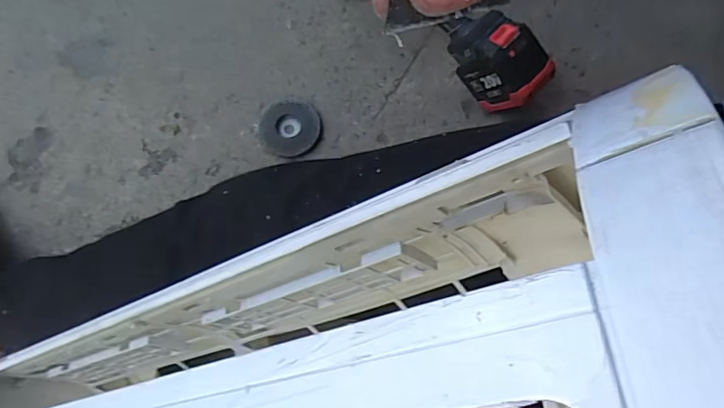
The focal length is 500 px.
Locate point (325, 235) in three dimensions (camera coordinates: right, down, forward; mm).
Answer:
(-21, 17, 283)

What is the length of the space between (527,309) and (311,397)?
0.092m

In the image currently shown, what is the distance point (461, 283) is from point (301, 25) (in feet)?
1.960

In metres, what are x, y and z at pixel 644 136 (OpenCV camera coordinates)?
(0.092, -0.022, 0.164)

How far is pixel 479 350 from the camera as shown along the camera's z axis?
0.160m

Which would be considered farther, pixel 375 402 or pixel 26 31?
pixel 26 31

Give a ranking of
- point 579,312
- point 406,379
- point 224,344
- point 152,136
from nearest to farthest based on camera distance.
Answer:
point 579,312 → point 406,379 → point 224,344 → point 152,136

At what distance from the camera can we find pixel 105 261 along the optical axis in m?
0.553

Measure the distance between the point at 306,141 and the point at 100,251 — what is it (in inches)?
13.02

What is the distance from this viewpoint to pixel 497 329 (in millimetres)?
159

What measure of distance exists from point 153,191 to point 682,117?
73.7cm

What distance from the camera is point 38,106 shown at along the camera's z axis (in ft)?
2.581

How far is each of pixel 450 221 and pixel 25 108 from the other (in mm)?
771

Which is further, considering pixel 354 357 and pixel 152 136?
pixel 152 136

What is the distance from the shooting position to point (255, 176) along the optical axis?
0.472 meters

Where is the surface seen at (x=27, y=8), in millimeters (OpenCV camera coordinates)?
(-549, -321, 827)

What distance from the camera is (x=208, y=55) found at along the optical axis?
0.809m

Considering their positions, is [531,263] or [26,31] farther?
[26,31]

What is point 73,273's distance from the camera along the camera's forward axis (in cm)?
57.7

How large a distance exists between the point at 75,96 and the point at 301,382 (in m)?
0.772

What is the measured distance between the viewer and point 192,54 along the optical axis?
31.90 inches

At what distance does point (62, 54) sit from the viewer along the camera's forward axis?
0.814 meters

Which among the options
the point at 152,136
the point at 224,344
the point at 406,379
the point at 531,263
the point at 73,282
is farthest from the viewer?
the point at 152,136
